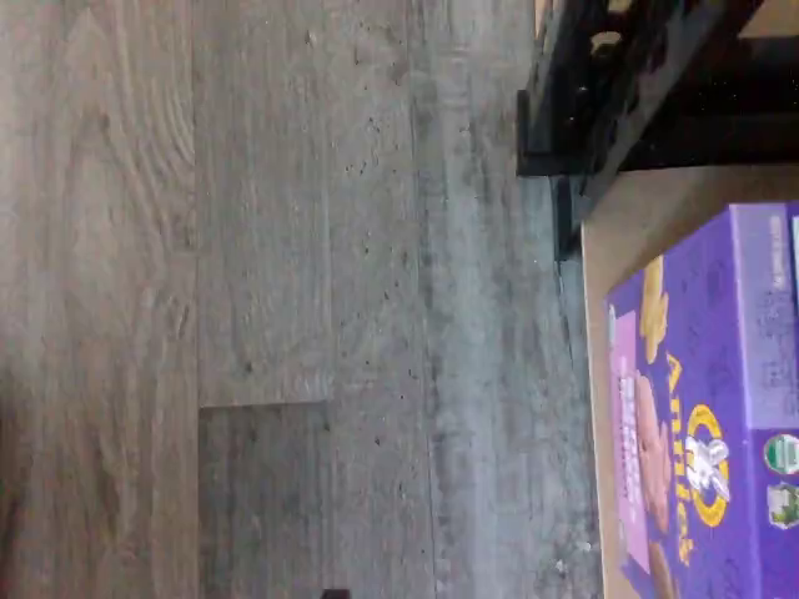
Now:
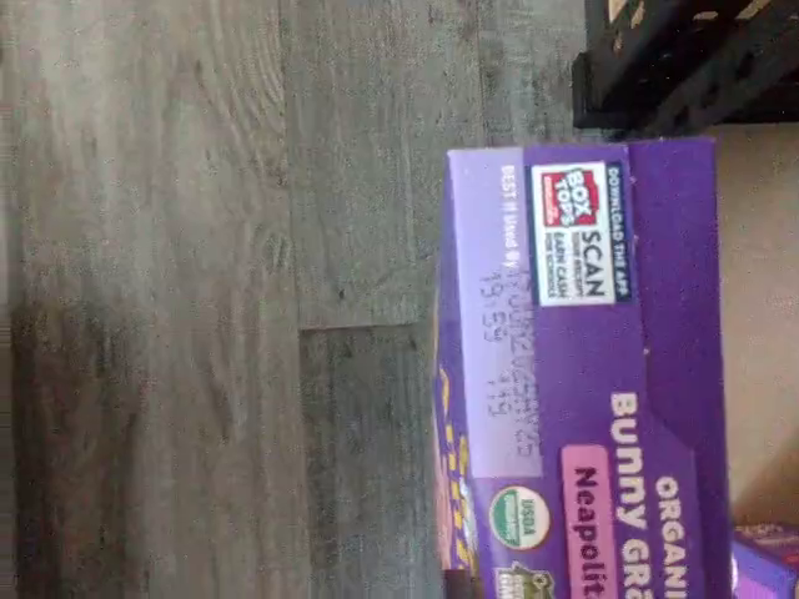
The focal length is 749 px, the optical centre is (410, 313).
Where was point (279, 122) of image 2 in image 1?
[188, 177]
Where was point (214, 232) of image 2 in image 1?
[112, 298]
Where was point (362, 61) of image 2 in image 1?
[280, 109]
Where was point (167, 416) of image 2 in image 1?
[51, 503]
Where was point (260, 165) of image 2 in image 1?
[165, 224]
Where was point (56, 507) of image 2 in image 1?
out of view
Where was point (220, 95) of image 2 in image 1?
[126, 149]
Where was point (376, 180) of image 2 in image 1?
[291, 238]
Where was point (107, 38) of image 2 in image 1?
[15, 94]
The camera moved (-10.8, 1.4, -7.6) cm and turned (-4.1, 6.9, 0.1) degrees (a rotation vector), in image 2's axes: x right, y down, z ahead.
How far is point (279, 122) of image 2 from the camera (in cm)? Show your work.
Same point in image 1: (188, 177)
Lens distortion: small
With the camera's turn undone = (188, 177) rotated by (4.1, -6.9, -0.1) degrees = (81, 114)
Disparity in x = 81 - 279 = -198 px
Pixels from centre = 81 - 410 = -329 px
Depth = (focal length × move right - pixels from centre × move ahead) / disparity = (749 × (-10.8) - (-329) × (-7.6)) / (-198) = (-8089.2 - 2500.4) / (-198) = -10589.6 / (-198) = 53.5 cm
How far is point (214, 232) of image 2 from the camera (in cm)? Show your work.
Same point in image 1: (112, 298)
Lens distortion: small
With the camera's turn undone = (112, 298) rotated by (4.1, -6.9, -0.1) degrees = (0, 242)
Disparity in x = 0 - 214 = -214 px
Pixels from centre = 0 - 410 = -410 px
Depth = (focal length × move right - pixels from centre × move ahead) / disparity = (749 × (-10.8) - (-410) × (-7.6)) / (-214) = (-8089.2 - 3116) / (-214) = -11205.2 / (-214) = 52.4 cm
